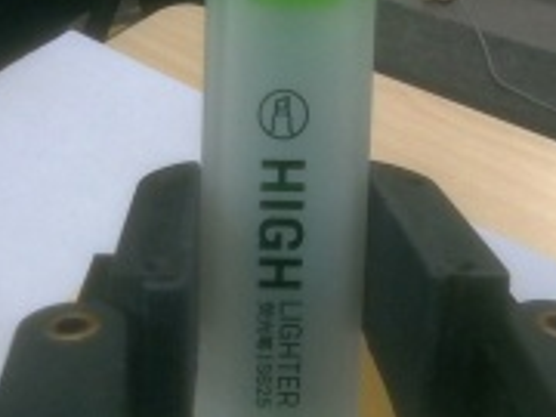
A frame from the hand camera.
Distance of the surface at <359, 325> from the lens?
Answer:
Roughly 0.095m.
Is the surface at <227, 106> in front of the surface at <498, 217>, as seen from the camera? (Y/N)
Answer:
Y.
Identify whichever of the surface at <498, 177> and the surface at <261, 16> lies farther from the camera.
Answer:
The surface at <498, 177>.
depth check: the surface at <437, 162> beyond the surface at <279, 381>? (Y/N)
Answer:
Y.
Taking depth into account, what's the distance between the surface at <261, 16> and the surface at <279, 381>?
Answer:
Roughly 0.049m.
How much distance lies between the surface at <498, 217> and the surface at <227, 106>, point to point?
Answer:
Roughly 0.274m.
